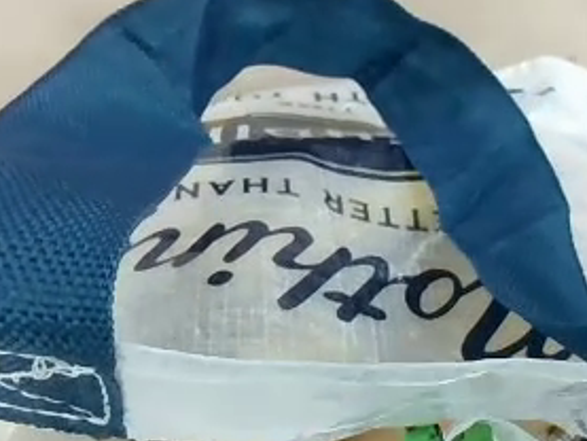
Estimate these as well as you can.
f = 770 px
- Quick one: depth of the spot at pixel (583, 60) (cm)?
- In this image, the depth of the spot at pixel (583, 60) is roughly 40.1 cm.
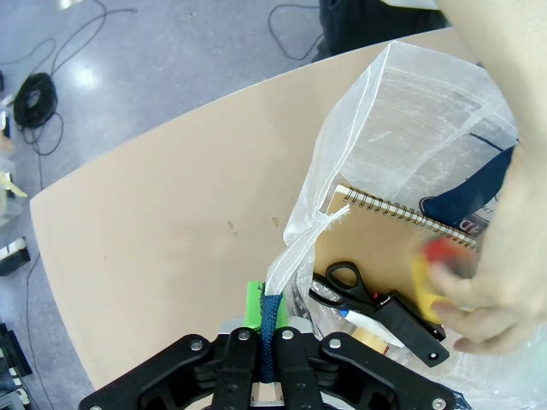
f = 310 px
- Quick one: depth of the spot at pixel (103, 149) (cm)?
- In this image, the depth of the spot at pixel (103, 149) is roughly 135.4 cm.
